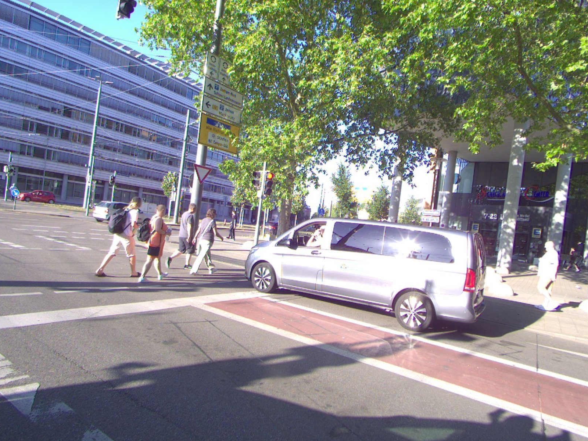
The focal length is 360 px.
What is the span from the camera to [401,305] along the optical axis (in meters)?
6.48

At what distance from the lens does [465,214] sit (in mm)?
37774

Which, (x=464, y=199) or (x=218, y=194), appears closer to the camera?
(x=464, y=199)

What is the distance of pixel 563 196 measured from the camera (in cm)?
2636

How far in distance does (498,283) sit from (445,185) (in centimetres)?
2225

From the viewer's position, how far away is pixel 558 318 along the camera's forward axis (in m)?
8.63

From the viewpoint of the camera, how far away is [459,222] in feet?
129

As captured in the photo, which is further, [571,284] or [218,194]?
[218,194]

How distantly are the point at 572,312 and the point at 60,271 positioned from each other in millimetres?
12851

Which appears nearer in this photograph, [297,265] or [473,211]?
[297,265]

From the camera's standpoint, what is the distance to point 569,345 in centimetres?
667

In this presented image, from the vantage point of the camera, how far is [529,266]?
962 inches

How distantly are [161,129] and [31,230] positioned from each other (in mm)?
56415

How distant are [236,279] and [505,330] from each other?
6.40m

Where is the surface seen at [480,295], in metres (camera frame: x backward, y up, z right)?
(-6.43, -1.31, 3.39)

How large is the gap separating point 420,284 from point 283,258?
3012 millimetres

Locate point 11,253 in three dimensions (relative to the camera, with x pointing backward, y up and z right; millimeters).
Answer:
(-9187, -790, -6905)

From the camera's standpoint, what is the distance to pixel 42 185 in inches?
2099

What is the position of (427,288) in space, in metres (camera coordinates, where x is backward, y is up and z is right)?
(-6.24, -1.15, 2.36)

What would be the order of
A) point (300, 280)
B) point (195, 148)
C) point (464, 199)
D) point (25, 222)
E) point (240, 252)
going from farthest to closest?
point (195, 148) → point (464, 199) → point (25, 222) → point (240, 252) → point (300, 280)

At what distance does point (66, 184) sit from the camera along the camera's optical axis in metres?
56.4

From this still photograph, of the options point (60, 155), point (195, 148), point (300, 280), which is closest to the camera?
point (300, 280)

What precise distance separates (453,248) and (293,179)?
12083mm
